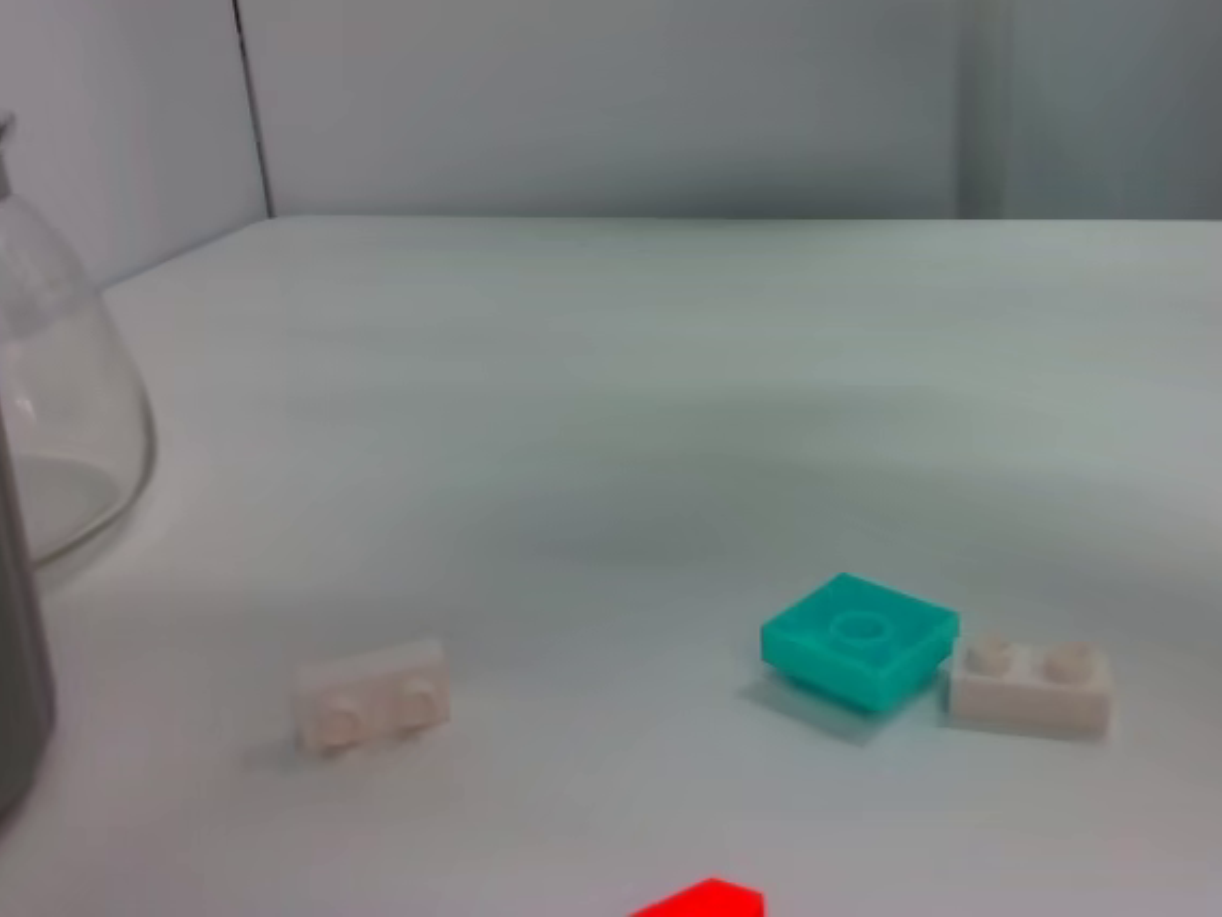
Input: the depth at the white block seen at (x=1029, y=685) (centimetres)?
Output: The white block seen at (x=1029, y=685) sits about 27 cm away.
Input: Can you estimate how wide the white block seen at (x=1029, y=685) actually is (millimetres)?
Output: Somewhere near 19 mm.
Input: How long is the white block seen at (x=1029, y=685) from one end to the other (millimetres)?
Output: That's around 32 mm.
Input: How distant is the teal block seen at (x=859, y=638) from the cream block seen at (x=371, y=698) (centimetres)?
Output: Around 11 cm, point to point.
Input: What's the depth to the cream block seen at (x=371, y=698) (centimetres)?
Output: About 27 cm.
